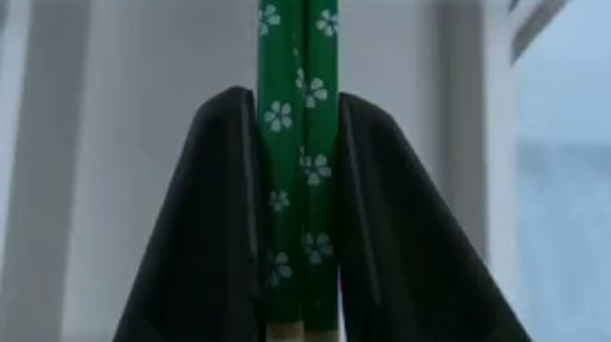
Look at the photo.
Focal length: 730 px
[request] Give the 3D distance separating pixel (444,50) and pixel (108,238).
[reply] 33.2 cm
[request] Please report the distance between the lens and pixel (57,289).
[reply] 56.4 cm
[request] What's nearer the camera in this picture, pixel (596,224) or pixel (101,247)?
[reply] pixel (101,247)
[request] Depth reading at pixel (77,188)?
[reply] 58.5 cm
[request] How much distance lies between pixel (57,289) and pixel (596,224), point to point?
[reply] 70.2 cm
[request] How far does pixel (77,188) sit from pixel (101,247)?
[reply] 5.3 cm
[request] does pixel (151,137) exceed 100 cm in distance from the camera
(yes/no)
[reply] no
